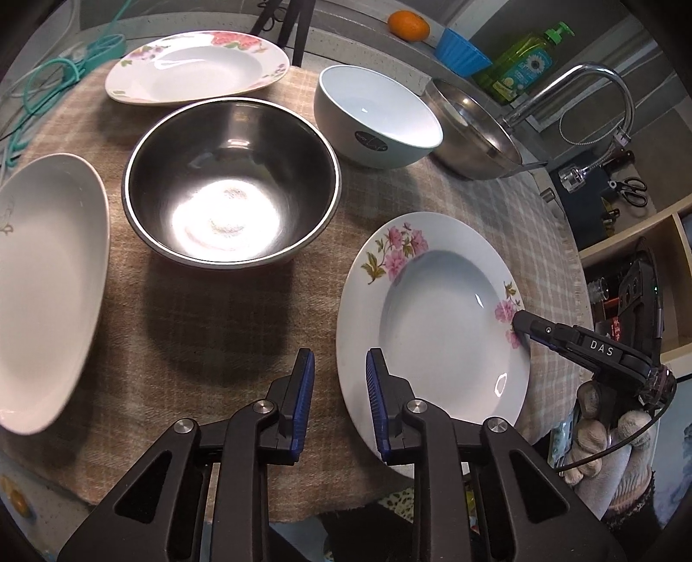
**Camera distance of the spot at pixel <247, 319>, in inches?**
5.7

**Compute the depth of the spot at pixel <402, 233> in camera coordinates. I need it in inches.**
7.0

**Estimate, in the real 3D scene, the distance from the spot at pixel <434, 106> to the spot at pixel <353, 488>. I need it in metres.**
0.334

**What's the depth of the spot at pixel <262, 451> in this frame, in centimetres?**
6.2

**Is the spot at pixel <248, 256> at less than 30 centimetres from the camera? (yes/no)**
Yes

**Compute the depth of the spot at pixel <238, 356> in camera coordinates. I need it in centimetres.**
13.7

